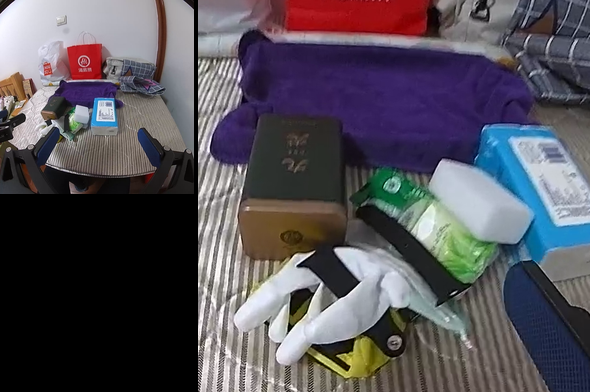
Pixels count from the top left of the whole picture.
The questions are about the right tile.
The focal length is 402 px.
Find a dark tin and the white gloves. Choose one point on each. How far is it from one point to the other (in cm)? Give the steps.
Dark tin: pixel (295, 185), depth ≈ 30.2 cm
White gloves: pixel (348, 318), depth ≈ 23.5 cm
Gap in the image plane ≈ 8.7 cm
Depth gap = 30.2 - 23.5 = 6.7 cm
Total distance = √(gap in the image plane² + depth gap²) = √(8.7² + 6.7²) = 11.0 cm
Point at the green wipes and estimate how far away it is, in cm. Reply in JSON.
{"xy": [443, 224], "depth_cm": 31.6}
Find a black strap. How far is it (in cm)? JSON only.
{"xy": [409, 250], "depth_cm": 29.8}
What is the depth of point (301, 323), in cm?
23.9
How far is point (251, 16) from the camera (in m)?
0.580
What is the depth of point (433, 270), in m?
0.278
